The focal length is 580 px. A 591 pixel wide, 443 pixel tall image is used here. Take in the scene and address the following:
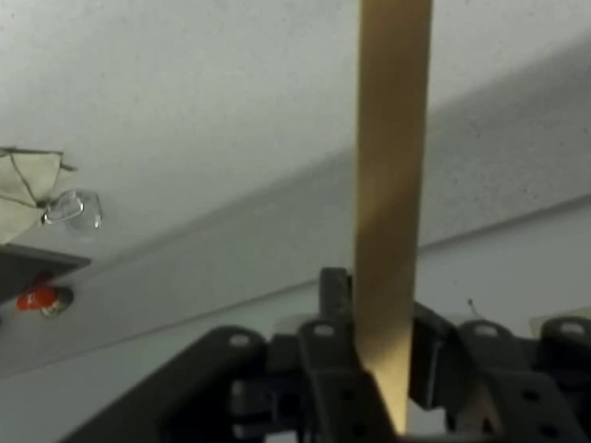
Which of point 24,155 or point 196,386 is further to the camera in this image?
point 24,155

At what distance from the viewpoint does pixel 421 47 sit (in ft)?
0.367

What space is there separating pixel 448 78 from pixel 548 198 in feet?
0.390

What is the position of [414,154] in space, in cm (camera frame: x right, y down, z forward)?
(2.3, -1.3, 11.8)

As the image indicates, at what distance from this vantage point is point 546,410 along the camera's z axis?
0.320 ft

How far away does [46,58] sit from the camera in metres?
0.365

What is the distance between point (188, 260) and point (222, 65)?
313 millimetres

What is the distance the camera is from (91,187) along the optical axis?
1.775 feet

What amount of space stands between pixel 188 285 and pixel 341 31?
36.7 cm

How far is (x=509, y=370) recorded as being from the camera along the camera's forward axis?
0.110 meters

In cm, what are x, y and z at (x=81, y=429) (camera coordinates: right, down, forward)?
(-3.5, 3.5, 9.3)

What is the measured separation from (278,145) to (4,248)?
36.9 centimetres

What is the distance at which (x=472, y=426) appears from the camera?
3.75 inches

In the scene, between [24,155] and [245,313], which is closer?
[24,155]

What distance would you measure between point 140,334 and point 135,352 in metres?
0.024

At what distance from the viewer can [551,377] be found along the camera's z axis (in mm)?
114

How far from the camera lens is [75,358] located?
764 millimetres

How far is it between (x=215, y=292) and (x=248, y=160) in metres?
0.172

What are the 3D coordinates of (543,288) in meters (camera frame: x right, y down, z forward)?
(0.185, 0.051, 0.456)

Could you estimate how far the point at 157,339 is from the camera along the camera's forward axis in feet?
2.213

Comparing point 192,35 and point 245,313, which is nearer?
point 192,35

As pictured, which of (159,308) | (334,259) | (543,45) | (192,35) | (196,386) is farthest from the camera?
(159,308)

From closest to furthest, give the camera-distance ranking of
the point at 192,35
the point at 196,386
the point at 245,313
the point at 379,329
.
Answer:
the point at 196,386
the point at 379,329
the point at 192,35
the point at 245,313
